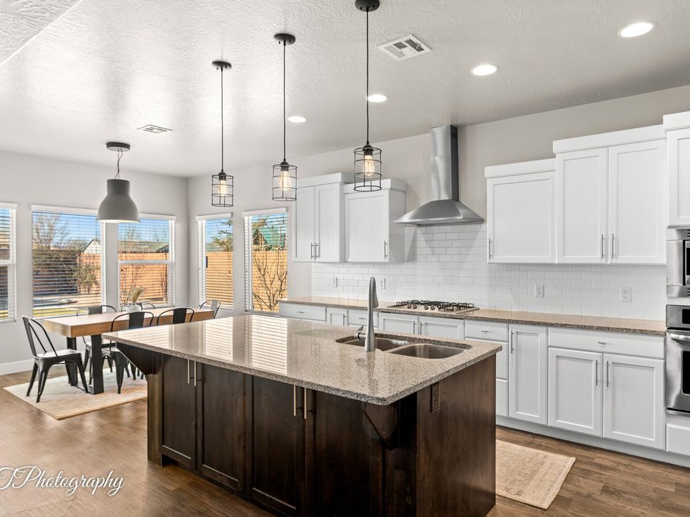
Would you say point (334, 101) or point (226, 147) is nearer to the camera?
point (334, 101)

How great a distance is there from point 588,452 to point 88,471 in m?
3.58

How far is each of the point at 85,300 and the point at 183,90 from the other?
4228 mm

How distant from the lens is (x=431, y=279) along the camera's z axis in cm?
497

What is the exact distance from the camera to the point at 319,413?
7.49 ft

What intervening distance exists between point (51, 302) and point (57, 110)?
3.12 meters

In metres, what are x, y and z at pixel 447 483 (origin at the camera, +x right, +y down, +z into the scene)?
(0.50, 1.10, 2.20)

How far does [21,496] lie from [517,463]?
10.6 feet

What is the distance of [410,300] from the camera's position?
5.12m

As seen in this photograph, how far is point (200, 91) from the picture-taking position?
370cm

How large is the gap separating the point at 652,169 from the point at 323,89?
102 inches

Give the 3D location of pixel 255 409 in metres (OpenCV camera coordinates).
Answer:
(-0.50, 0.84, 2.56)

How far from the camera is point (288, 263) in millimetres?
6468

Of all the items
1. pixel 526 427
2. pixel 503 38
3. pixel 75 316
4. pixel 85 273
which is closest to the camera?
pixel 503 38

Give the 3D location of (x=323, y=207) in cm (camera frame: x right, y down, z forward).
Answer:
(-26, -61, 544)

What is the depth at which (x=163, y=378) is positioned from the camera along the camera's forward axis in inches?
125

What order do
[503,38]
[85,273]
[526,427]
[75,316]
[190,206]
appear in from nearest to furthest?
[503,38]
[526,427]
[75,316]
[85,273]
[190,206]

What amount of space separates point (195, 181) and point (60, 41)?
4952 millimetres

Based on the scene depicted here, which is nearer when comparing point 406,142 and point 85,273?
point 406,142

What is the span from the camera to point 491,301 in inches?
178

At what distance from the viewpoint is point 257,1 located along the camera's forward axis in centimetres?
237

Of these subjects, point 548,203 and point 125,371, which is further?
point 125,371

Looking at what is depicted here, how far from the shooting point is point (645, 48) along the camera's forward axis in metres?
2.85
